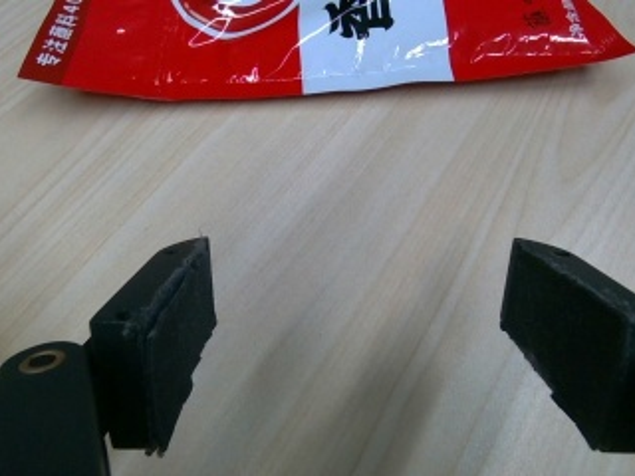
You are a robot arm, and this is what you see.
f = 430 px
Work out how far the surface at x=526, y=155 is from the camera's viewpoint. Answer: About 15.9 centimetres.
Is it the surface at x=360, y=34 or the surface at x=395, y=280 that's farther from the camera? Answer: The surface at x=360, y=34, I'd say.
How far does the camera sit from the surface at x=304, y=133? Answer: Close to 16.5 centimetres.
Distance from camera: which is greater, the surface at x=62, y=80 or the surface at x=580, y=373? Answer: The surface at x=62, y=80 is the more distant one.
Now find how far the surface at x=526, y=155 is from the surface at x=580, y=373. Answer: Somewhere around 10.6 centimetres.
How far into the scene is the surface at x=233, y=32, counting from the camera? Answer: 17.9 centimetres from the camera.
